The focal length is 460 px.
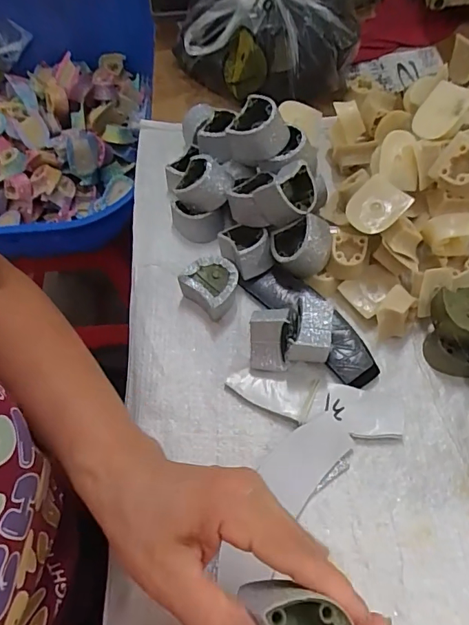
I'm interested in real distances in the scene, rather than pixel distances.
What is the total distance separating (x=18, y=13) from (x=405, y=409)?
975 mm

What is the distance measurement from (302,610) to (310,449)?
161 mm

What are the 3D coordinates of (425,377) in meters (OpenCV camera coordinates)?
(0.165, 0.056, 0.393)

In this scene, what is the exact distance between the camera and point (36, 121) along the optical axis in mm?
704

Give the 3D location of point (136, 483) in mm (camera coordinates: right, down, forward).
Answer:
(-51, 90, 236)

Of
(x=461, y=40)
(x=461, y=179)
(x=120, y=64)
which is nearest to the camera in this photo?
(x=461, y=179)

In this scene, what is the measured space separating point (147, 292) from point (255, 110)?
19.7cm

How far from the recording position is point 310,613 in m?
0.210

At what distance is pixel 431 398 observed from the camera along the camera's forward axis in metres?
0.384

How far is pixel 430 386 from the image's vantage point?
388mm

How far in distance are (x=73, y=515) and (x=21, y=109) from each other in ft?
2.086

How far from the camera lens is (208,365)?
1.333 ft

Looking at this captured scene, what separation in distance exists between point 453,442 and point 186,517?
24.8 centimetres

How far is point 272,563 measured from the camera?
8.16 inches

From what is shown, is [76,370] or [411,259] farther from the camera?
[411,259]

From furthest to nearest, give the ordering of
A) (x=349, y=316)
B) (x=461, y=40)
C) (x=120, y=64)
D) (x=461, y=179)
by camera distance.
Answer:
(x=120, y=64) → (x=461, y=40) → (x=349, y=316) → (x=461, y=179)

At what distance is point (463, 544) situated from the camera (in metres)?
0.329

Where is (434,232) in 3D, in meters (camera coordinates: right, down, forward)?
(0.175, -0.069, 0.403)

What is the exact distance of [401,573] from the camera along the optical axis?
0.323 metres

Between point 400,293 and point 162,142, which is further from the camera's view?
point 162,142

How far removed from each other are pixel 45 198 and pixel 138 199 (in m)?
0.229

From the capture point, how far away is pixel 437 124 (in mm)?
408

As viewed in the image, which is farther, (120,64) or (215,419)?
(120,64)
